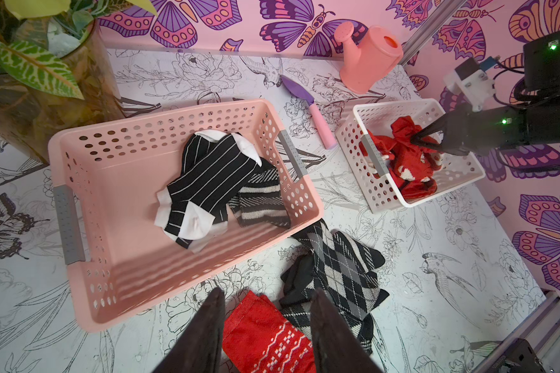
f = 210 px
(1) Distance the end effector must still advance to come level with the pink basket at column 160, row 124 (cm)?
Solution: About 24.2 cm along the axis.
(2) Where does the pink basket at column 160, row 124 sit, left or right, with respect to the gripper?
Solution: Looks like left.
